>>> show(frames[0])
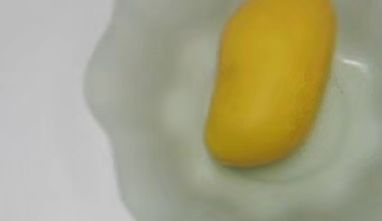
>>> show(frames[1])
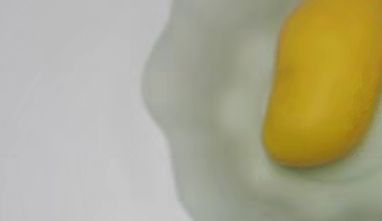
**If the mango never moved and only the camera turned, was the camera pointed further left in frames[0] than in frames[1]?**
No

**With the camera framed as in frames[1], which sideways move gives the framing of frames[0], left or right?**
Right

